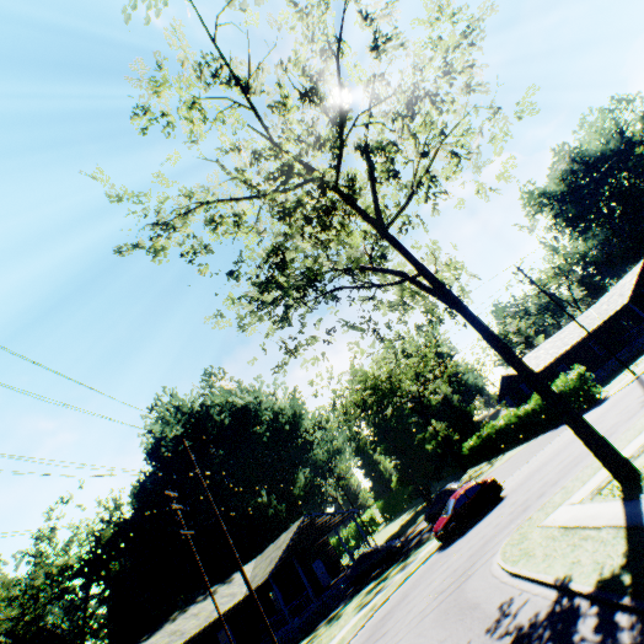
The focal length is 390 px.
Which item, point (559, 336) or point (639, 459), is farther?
point (559, 336)

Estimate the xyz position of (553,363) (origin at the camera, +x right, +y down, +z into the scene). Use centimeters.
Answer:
(2474, 426, 4107)

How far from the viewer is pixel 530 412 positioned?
3799 cm

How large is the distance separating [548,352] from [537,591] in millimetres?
38510

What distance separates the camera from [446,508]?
23890 mm

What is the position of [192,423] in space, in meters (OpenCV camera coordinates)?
(-16.55, 12.90, 52.24)

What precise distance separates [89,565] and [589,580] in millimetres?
50414

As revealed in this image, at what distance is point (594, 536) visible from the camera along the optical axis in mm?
10126

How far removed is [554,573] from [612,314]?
39.4 m

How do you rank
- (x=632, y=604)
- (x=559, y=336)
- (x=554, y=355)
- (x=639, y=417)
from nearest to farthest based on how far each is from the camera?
1. (x=632, y=604)
2. (x=639, y=417)
3. (x=554, y=355)
4. (x=559, y=336)

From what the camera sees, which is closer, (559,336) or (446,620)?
(446,620)

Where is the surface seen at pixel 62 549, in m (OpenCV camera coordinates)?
(-25.89, 22.68, 41.72)

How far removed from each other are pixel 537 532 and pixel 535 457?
15757mm

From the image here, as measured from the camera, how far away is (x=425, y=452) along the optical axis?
2337 inches

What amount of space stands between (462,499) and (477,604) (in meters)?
12.0

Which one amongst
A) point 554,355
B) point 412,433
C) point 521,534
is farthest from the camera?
point 412,433

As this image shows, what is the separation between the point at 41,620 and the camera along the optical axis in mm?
53043

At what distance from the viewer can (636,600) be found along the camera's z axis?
686 centimetres

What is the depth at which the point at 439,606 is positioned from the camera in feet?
46.4

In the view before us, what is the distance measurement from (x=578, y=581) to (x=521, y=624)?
65.1 inches

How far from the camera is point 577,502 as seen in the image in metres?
13.3

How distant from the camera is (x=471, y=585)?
13.7m
